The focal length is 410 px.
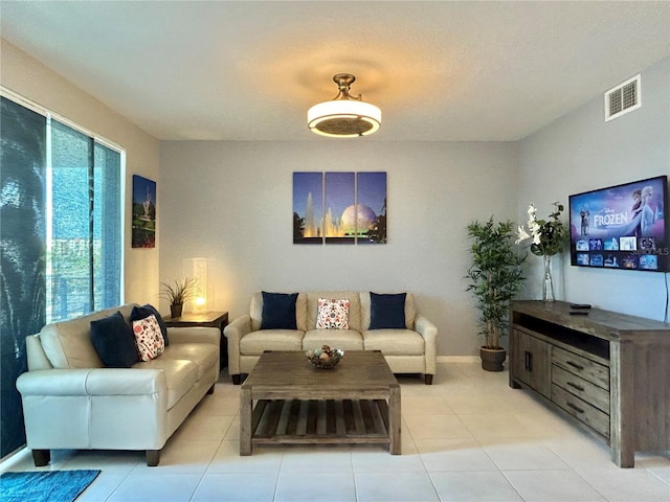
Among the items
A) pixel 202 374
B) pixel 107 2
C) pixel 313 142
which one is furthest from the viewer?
pixel 313 142

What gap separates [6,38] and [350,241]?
3621mm

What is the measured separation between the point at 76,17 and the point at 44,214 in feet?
4.65

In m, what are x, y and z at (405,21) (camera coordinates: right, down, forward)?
(0.42, -1.36, 2.44)

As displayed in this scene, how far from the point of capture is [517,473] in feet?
8.34

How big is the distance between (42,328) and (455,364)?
167 inches

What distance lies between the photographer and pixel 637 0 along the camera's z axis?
2.23 metres

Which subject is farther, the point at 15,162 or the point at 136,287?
the point at 136,287

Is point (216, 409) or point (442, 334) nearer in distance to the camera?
point (216, 409)

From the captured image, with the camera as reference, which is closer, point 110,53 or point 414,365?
point 110,53

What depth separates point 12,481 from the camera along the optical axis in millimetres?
2453

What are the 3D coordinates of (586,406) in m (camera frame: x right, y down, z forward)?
(1.82, 1.12, 2.97)

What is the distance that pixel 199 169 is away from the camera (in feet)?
17.0

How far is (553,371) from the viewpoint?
3.43 m

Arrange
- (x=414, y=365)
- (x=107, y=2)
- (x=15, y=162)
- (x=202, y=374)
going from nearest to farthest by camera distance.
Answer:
(x=107, y=2) < (x=15, y=162) < (x=202, y=374) < (x=414, y=365)

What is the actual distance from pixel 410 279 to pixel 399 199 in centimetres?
102

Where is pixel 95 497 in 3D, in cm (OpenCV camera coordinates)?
(-134, 139, 231)

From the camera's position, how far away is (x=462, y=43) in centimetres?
269

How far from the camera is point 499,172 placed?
521 centimetres

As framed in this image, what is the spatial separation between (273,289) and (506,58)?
11.6 feet

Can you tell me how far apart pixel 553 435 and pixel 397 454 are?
127cm

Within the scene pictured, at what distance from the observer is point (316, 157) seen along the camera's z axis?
5.16 metres

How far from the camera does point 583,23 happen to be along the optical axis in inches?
96.9
